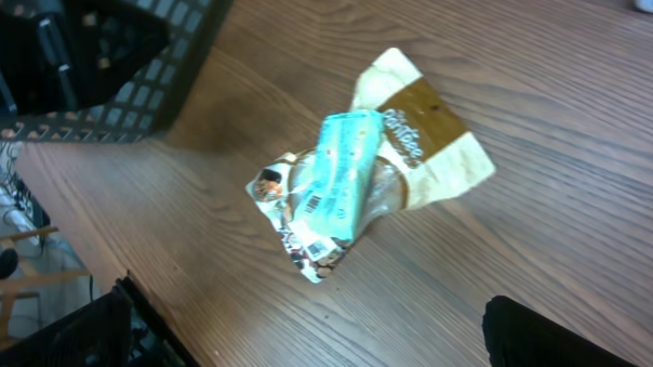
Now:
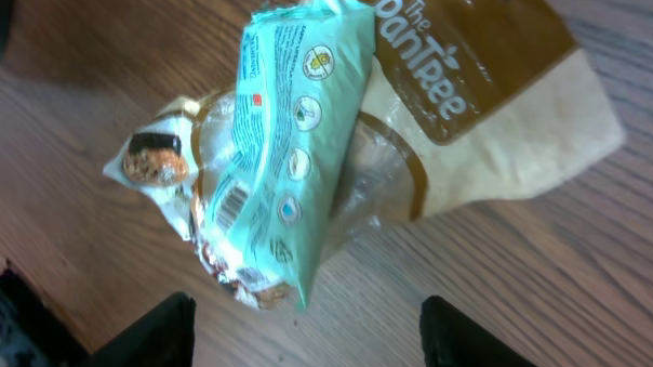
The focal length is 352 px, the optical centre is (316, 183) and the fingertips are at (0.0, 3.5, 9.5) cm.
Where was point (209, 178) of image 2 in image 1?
[296, 195]
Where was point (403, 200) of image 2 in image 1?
[397, 196]
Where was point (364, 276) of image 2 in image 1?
[379, 252]
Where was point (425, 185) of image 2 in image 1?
[407, 189]
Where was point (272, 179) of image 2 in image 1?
[337, 184]
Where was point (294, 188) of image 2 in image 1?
[349, 185]
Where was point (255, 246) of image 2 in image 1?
[328, 215]
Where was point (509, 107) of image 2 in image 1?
[441, 154]
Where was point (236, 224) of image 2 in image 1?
[316, 210]
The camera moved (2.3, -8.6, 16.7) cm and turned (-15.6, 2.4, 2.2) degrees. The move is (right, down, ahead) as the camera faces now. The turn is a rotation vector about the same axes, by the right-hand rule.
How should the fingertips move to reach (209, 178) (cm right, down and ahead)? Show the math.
In image 1: (296, 195)
Lens distortion: small
Without the rotation = (296, 195) rotated by (15.6, -2.4, -2.2) degrees = (279, 99)
Disparity in y = 99 - 178 = -79 px
Pixels from centre = 99 - 183 = -84 px
Depth = (focal length × move down - pixels from centre × move ahead) / disparity = (352 × (-8.6) - (-84) × 16.7) / (-79) = (-3027.2 - (-1402.8)) / (-79) = -1624.4 / (-79) = 20.6 cm
Right of the camera = (x - centre x) × depth / focal length = (209 - 316) × 20.6 / 352 = -6.3 cm
Down from the camera = (y - centre y) × depth / focal length = (178 - 183) × 20.6 / 352 = -0.3 cm
Offset = (right, down, depth) - fingertips = (-6.3, -0.3, 20.6) - (0.0, 3.5, 9.5) = (-6.3, -3.8, 11.1) cm
Between the fingers? no
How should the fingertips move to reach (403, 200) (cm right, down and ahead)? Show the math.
In image 1: (397, 196)
Lens distortion: small
Without the rotation = (397, 196) rotated by (15.6, -2.4, -2.2) degrees = (382, 96)
Disparity in y = 96 - 200 = -104 px
Pixels from centre = 96 - 183 = -87 px
Depth = (focal length × move down - pixels from centre × move ahead) / disparity = (352 × (-8.6) - (-87) × 16.7) / (-104) = (-3027.2 - (-1452.9)) / (-104) = -1574.3 / (-104) = 15.1 cm
Right of the camera = (x - centre x) × depth / focal length = (403 - 316) × 15.1 / 352 = 3.7 cm
Down from the camera = (y - centre y) × depth / focal length = (200 - 183) × 15.1 / 352 = 0.7 cm
Offset = (right, down, depth) - fingertips = (3.7, 0.7, 15.1) - (0.0, 3.5, 9.5) = (3.7, -2.8, 5.6) cm
Between the fingers? no
